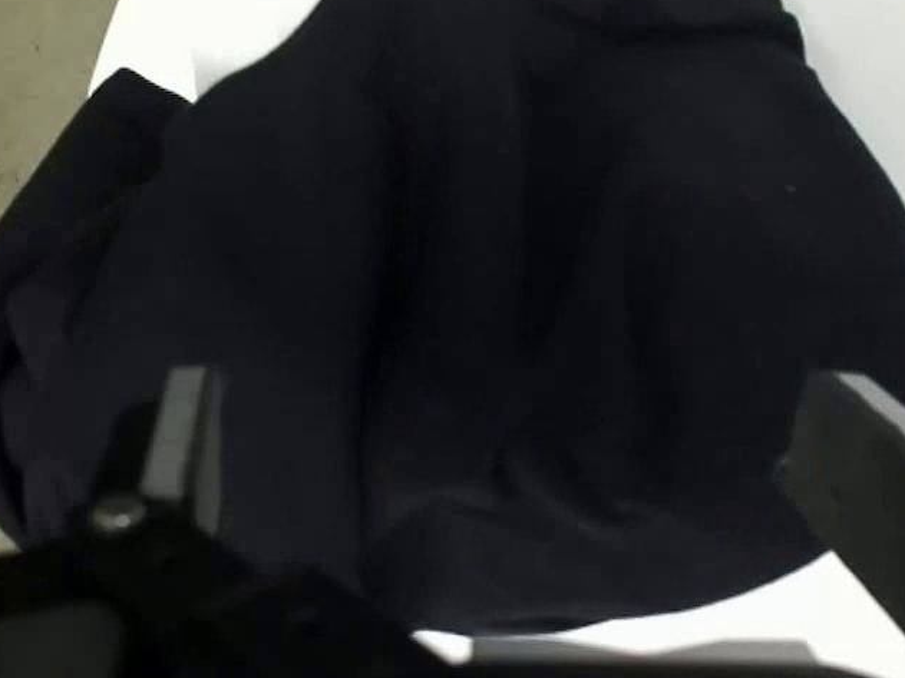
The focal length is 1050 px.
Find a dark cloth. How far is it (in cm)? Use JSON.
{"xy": [515, 228], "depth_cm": 21.3}
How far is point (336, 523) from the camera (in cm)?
22.9
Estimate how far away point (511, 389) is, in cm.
21.3
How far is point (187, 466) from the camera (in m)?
0.127
